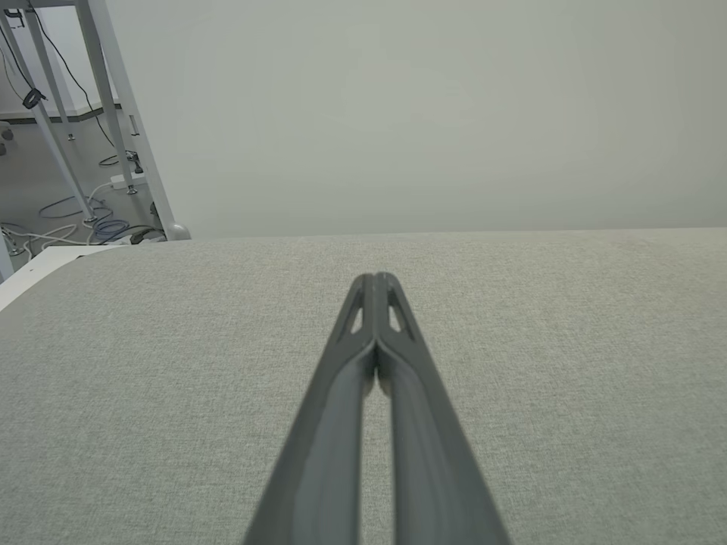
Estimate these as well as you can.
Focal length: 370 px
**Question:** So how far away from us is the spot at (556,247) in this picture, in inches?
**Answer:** 17 in

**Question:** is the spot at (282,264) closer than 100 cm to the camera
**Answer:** yes

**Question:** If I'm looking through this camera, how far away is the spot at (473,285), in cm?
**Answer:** 37 cm

